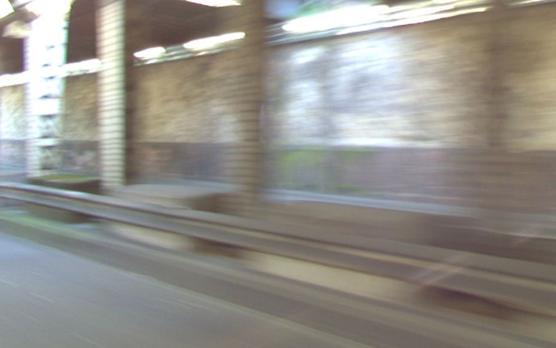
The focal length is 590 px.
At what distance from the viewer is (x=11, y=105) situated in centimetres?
3266

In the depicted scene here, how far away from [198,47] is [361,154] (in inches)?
293

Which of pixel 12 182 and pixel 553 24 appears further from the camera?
pixel 12 182

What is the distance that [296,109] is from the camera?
624 inches

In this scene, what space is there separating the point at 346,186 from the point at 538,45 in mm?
5667

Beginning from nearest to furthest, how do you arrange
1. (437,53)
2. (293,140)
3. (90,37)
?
1. (437,53)
2. (293,140)
3. (90,37)

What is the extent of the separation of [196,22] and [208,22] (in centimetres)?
37

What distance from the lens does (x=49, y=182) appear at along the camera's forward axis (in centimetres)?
1031

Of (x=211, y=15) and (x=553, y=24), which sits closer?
(x=553, y=24)

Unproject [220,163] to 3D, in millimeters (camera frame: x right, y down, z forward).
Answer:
(-1641, -332, 18369)

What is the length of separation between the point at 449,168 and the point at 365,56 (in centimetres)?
356

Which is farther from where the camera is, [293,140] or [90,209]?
[293,140]

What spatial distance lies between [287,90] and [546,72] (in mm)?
7422

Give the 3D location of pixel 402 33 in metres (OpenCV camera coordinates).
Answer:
(2.78, -3.04, 12.87)

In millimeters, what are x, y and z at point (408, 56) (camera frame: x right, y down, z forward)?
(2898, -2537, 12812)

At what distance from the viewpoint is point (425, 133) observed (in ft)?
41.2

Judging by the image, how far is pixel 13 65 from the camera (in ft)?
102

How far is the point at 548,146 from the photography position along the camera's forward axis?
1022 cm

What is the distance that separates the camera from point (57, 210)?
10.4m

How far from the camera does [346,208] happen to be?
37.2 feet

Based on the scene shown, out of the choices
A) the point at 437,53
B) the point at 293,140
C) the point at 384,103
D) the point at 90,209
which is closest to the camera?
the point at 90,209

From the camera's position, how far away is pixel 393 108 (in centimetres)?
1320

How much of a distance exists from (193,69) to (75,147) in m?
9.01
